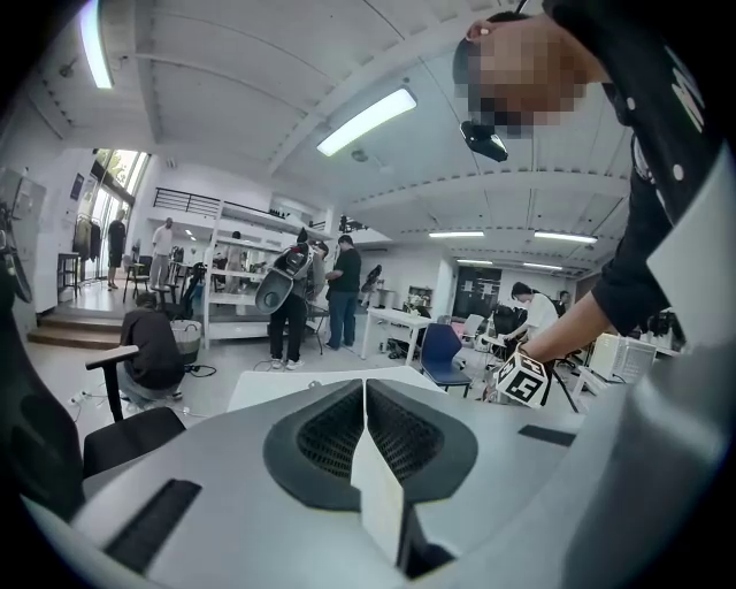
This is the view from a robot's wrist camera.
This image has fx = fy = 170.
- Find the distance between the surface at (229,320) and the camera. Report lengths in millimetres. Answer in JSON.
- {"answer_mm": 2531}
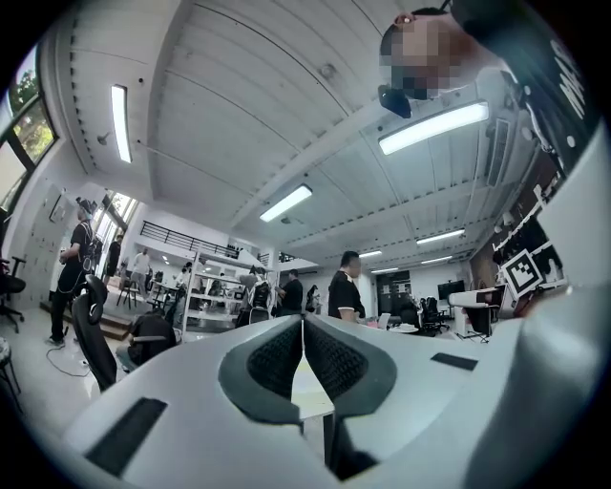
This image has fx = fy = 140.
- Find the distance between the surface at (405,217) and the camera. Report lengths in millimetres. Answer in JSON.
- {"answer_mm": 2705}
